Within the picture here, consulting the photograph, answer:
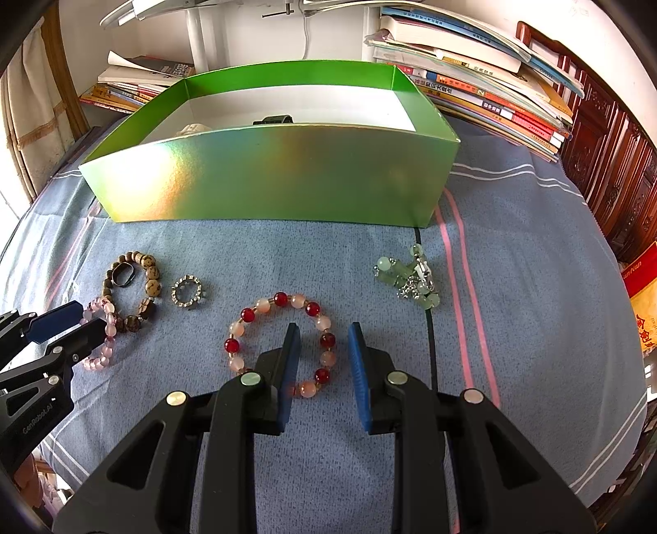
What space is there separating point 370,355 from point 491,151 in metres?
0.284

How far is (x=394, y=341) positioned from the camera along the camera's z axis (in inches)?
5.04

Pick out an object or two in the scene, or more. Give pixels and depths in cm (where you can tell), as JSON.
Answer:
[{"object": "dark ring", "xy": [122, 274]}, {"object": "dark wooden cabinet", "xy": [616, 164]}, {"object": "wooden bead bracelet", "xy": [150, 283]}, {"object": "black cord", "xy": [431, 349]}, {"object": "pink bracelet", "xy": [107, 316]}, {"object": "green box", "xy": [267, 173], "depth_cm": 13.7}]

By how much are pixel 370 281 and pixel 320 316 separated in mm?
37

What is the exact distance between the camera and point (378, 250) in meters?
0.161

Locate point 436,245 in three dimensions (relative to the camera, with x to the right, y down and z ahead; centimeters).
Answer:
(7.7, -1.5, 16.1)

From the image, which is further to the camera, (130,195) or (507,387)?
(130,195)

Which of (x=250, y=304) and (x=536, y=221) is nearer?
(x=250, y=304)

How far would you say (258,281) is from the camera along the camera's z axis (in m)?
0.148

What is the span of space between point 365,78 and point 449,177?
0.524 ft

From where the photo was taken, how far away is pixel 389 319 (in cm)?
13.5

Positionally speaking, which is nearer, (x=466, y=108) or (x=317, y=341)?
(x=317, y=341)

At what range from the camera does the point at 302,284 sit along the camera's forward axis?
14.7cm

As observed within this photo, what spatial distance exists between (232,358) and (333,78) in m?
0.302

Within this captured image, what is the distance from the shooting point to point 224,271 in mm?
152

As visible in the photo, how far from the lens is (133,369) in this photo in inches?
4.46

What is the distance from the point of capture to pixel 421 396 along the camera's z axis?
6.7cm

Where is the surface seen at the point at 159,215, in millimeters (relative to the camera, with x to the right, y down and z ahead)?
(-133, -41, 170)
